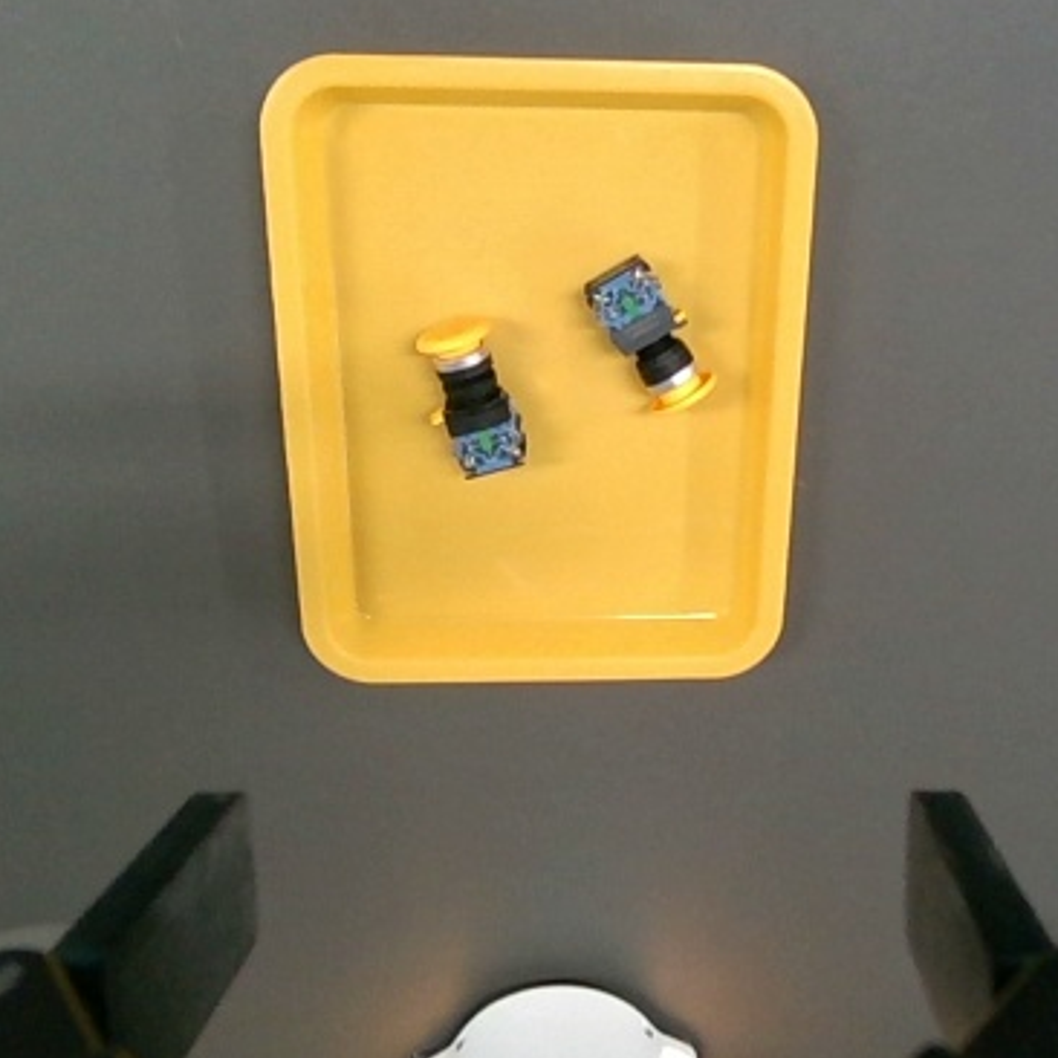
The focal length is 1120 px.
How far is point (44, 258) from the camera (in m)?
0.567
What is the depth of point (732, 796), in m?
0.700
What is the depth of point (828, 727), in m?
0.688
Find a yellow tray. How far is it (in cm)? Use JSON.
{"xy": [435, 186], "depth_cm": 56.6}
